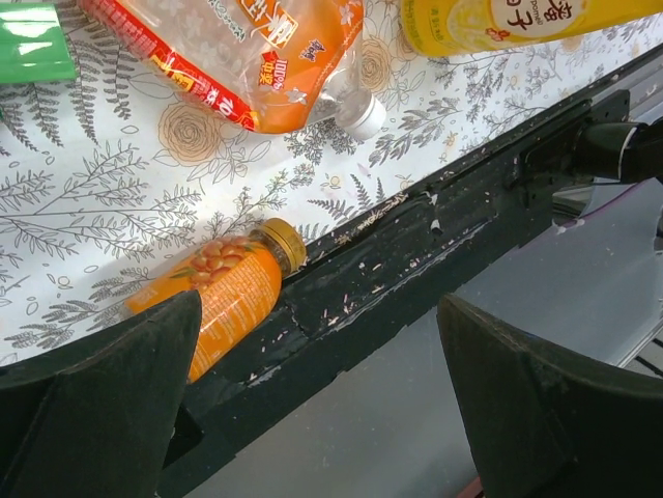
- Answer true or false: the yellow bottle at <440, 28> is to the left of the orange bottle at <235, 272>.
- False.
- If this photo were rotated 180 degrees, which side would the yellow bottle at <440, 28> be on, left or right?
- Left.
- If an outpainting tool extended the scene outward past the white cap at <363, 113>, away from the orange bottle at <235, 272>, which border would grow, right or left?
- Right.
